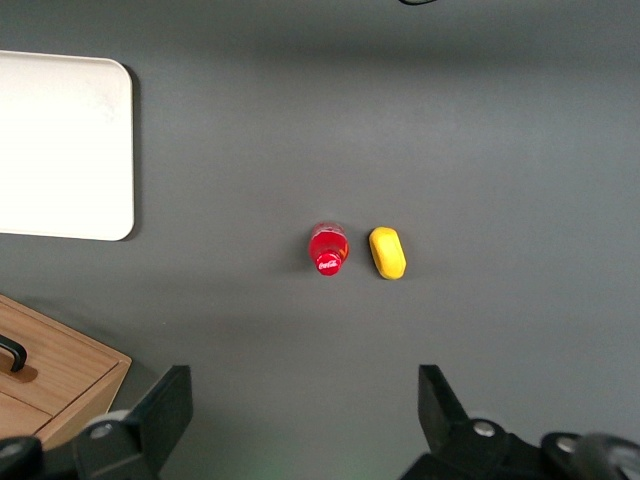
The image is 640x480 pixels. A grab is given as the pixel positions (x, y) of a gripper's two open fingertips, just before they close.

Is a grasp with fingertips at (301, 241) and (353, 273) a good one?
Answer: Yes

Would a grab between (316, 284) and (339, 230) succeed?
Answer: Yes

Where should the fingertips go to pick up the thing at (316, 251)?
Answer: [[307, 233], [354, 274]]

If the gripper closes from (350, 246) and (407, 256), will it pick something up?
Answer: No

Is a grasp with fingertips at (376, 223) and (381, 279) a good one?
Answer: Yes

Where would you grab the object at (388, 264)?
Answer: [[366, 257], [405, 244]]

